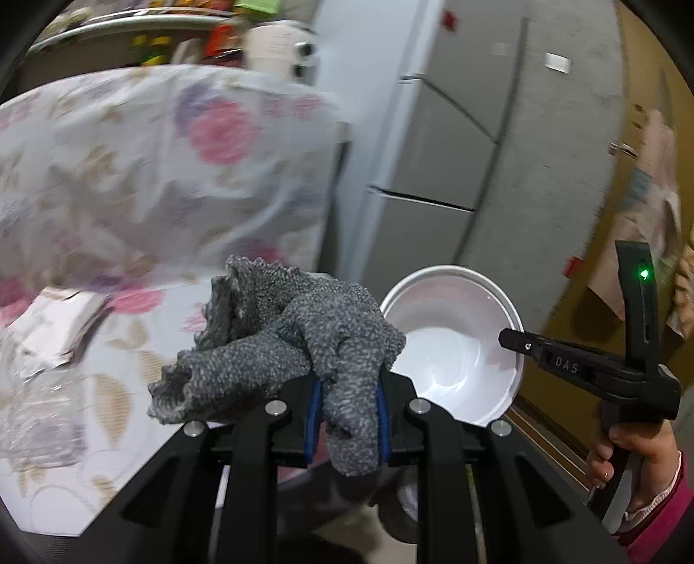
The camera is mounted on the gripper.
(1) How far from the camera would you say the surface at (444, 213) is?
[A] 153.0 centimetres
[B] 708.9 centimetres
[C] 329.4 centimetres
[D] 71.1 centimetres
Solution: [D] 71.1 centimetres
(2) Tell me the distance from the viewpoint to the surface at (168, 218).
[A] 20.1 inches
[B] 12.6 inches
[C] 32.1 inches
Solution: [B] 12.6 inches
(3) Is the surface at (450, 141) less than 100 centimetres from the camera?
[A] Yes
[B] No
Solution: [A] Yes
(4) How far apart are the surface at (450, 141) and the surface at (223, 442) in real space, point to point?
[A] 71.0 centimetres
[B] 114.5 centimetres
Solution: [A] 71.0 centimetres
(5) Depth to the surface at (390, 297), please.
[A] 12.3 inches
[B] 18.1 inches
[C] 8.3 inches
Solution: [C] 8.3 inches
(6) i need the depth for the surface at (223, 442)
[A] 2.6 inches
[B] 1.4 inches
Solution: [A] 2.6 inches
